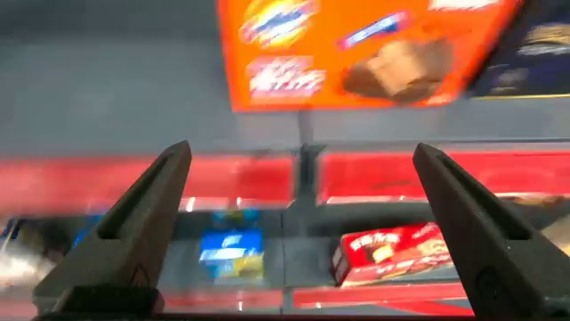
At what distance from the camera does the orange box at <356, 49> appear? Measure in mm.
The depth is 191 millimetres.

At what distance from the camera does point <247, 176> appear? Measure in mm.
The depth is 208 millimetres.

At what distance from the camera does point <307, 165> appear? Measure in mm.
The depth is 217 millimetres.

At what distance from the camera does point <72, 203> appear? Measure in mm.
The depth is 218 millimetres.

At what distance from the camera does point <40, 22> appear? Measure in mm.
The depth is 304 millimetres.

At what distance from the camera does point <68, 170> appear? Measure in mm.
The depth is 202 millimetres.

